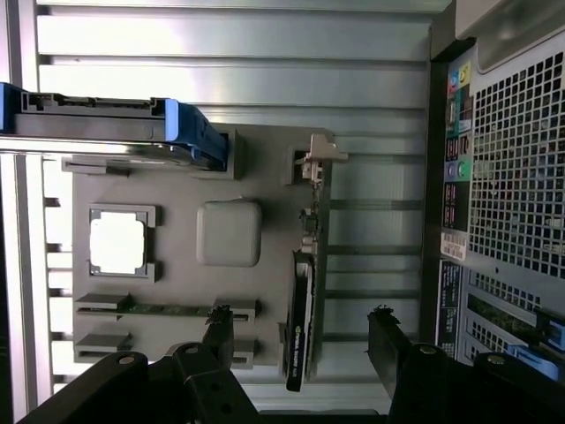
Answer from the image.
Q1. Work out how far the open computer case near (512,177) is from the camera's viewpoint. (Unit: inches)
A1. 8 inches

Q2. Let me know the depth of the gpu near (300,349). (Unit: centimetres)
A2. 23 centimetres

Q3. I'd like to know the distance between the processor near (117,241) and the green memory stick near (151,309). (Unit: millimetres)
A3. 61 millimetres

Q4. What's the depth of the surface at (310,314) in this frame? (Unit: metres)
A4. 0.22 metres

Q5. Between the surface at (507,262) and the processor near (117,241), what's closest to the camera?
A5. the surface at (507,262)

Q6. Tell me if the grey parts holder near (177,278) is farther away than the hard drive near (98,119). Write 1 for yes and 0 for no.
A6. 1

